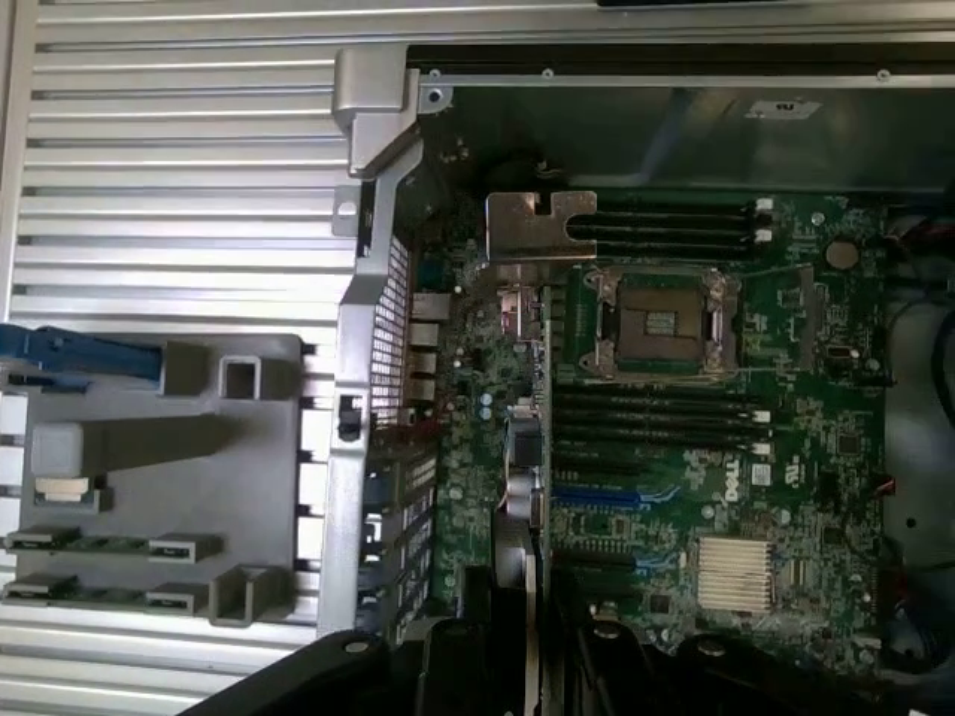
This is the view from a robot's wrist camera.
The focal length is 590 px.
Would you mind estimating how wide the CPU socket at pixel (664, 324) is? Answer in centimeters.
roughly 8.6 cm
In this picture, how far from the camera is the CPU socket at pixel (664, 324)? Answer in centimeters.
roughly 38.2 cm
